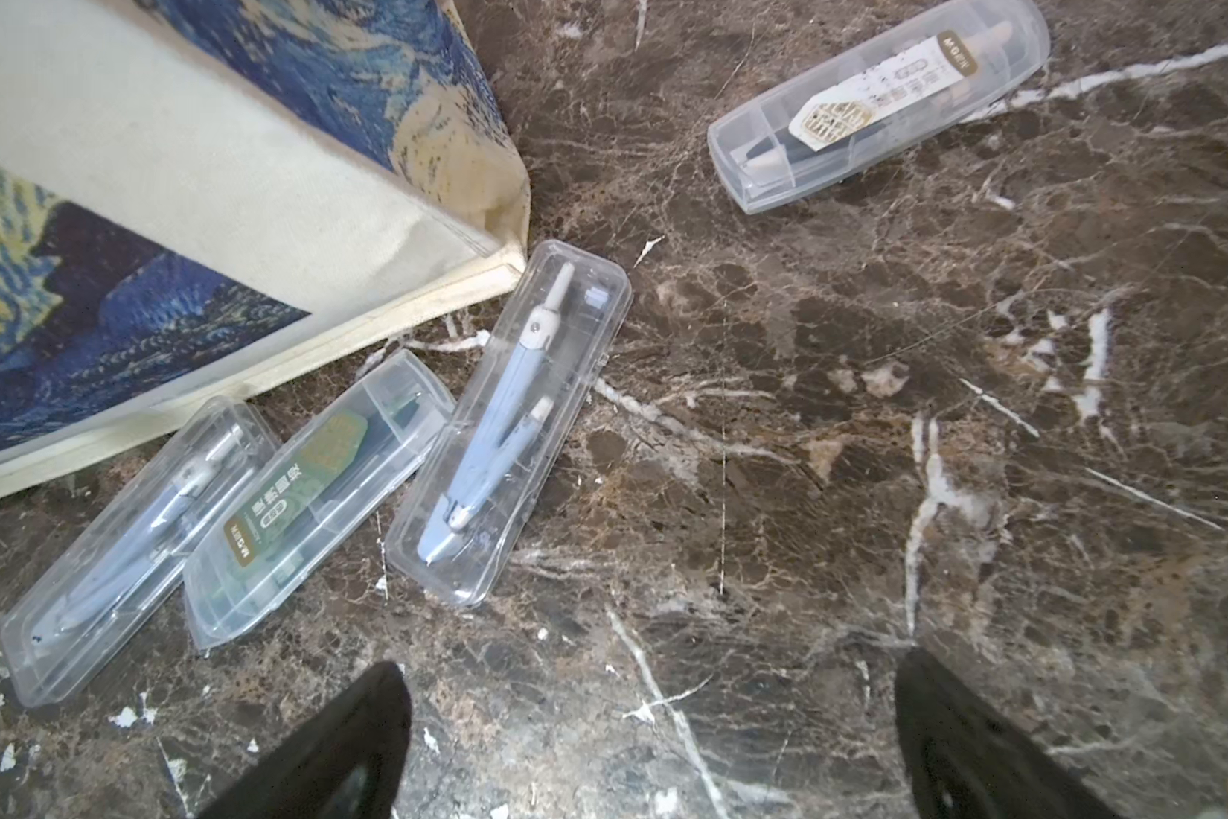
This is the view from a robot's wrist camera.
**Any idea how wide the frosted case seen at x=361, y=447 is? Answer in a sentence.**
It's about 4.4 cm across.

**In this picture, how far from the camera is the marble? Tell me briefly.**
Roughly 18.2 cm from the viewpoint.

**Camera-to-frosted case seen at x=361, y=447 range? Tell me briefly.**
Estimated at 20.6 cm.

